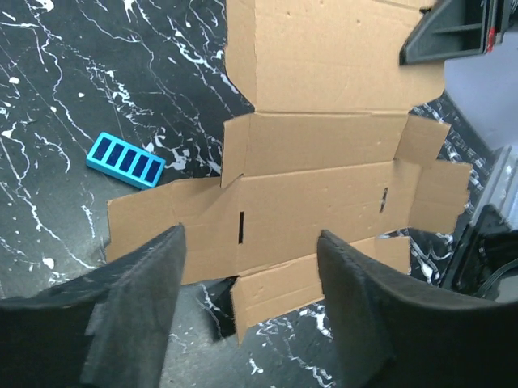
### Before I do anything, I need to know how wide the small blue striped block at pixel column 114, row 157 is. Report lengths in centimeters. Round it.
approx. 3cm

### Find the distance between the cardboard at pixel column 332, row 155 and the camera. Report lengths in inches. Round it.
approx. 10in

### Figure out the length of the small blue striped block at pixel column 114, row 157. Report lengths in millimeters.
approx. 57mm

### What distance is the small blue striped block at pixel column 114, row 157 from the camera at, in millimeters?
approx. 260mm

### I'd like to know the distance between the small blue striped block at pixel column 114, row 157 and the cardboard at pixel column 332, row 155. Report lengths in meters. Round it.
approx. 0.18m

